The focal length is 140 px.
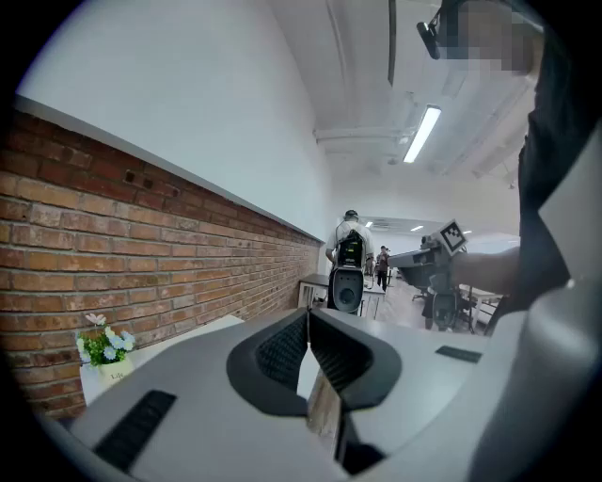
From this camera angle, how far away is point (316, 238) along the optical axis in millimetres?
2430

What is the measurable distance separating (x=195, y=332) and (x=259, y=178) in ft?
2.91

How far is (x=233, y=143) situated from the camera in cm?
53.9

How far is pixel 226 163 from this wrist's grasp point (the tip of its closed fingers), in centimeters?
66.8

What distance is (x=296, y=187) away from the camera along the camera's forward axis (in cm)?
132.0

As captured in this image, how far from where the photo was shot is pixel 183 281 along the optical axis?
517 millimetres

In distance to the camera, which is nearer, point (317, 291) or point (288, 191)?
point (288, 191)

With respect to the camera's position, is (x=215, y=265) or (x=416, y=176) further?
(x=416, y=176)

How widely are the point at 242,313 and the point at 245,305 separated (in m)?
0.06

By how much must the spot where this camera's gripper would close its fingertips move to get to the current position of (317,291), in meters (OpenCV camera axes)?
(0.318, 1.136, 3.143)

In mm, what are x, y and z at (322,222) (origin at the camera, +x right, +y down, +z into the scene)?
(334, -336, 2540)

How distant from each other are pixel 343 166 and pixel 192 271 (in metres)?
3.35

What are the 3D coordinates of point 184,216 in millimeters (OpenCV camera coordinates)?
(-517, -106, 510)

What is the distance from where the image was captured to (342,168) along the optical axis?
9.976ft

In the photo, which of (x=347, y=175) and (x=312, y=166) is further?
(x=347, y=175)

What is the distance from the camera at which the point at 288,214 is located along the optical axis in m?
1.20

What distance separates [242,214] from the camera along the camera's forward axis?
86.6 cm

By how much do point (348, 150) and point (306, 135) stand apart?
4.439 feet

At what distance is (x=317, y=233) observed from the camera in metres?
2.28

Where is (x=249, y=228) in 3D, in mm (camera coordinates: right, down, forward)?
(-376, -90, 954)

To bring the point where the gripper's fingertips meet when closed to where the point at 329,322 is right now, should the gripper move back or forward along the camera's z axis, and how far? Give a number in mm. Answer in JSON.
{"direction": "back", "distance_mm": 25}

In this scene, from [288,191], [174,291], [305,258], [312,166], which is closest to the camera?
[174,291]

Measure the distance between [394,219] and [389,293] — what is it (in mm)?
2261

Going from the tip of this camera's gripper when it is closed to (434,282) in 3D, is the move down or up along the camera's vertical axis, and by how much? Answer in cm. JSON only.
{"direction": "down", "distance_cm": 4.2}

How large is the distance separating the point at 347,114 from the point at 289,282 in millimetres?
2490

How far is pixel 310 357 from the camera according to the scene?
0.52 meters

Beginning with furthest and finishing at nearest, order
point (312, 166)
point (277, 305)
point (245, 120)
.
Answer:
point (312, 166), point (277, 305), point (245, 120)
